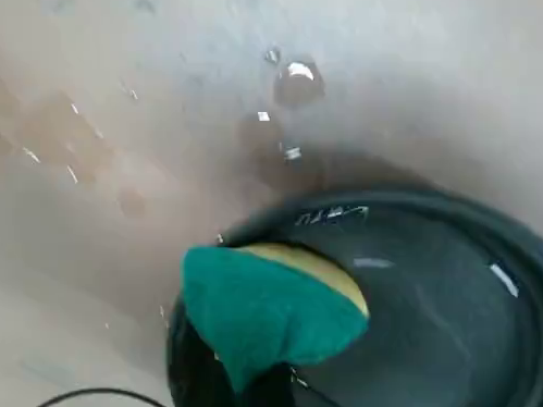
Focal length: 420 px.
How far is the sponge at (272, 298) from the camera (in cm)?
14.3
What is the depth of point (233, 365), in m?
0.132
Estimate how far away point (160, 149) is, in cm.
17.0
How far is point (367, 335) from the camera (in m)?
0.180
